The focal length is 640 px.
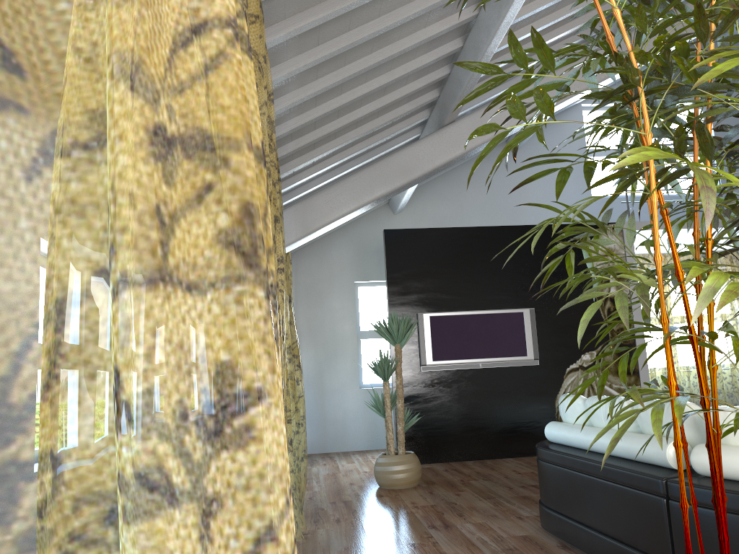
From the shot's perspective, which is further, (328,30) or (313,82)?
(313,82)

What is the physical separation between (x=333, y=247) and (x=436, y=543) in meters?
5.62

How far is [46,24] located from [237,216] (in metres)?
6.89

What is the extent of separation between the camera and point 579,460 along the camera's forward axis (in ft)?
10.8

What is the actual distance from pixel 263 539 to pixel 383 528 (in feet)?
26.0

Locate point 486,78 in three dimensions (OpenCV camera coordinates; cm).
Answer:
(111, -189, 610)

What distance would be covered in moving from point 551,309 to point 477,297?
0.87 meters

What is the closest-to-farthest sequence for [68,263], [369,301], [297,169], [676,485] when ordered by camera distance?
1. [676,485]
2. [297,169]
3. [369,301]
4. [68,263]

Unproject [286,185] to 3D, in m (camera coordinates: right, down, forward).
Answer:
(-0.75, -0.83, 5.77)

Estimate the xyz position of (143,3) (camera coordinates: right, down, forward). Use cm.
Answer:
(-329, -400, 935)

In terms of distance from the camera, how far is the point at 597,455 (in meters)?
3.23

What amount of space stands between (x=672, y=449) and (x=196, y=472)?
10.1m

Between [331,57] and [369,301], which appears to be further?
[369,301]

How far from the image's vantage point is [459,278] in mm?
7257

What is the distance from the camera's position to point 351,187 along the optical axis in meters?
5.63

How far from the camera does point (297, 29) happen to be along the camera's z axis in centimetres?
330

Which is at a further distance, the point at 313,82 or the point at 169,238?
the point at 169,238

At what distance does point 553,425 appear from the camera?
3781 mm

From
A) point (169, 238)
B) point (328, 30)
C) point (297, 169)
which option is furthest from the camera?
point (169, 238)

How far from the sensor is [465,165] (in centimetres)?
926

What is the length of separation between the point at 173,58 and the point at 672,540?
11.2m

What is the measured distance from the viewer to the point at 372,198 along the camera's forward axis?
5.64m

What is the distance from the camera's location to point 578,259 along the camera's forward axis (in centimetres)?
744
